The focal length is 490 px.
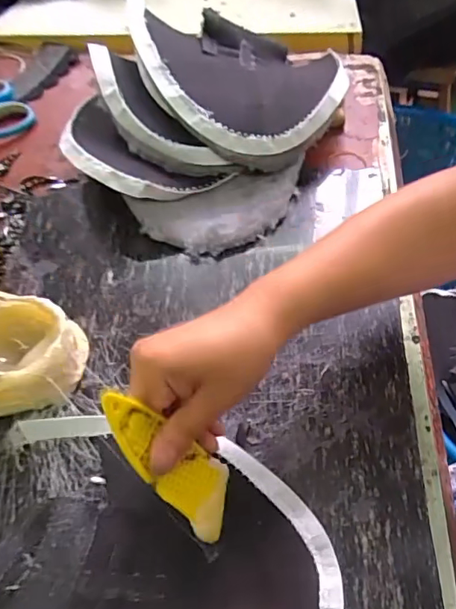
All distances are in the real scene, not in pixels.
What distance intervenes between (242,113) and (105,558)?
40.2 centimetres

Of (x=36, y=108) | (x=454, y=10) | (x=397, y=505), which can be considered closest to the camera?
(x=397, y=505)

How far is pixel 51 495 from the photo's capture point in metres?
0.38

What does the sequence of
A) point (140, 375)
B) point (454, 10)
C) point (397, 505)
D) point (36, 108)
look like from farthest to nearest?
point (454, 10), point (36, 108), point (397, 505), point (140, 375)

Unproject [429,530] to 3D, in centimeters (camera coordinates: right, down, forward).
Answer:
(14.4, 16.1, 30.7)

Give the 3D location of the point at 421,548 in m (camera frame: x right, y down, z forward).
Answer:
(0.136, 0.171, 0.300)

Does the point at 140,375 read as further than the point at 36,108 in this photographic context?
No

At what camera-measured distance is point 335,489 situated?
1.103ft

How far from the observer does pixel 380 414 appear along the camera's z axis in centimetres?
36.5

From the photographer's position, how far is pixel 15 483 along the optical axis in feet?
1.27

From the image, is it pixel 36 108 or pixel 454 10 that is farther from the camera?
pixel 454 10

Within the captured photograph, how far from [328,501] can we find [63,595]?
175mm

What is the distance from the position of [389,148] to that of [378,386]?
312mm

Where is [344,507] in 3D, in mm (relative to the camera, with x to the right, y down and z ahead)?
(87, 149, 328)

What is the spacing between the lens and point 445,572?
0.30m

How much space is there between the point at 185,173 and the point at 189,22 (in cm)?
35.2

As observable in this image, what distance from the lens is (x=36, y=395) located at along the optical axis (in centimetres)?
40.5

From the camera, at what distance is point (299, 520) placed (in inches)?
12.82

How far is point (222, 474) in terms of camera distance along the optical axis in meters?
0.33

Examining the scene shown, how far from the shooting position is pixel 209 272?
473mm

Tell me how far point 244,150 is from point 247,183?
32 mm

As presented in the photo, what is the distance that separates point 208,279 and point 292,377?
0.418ft
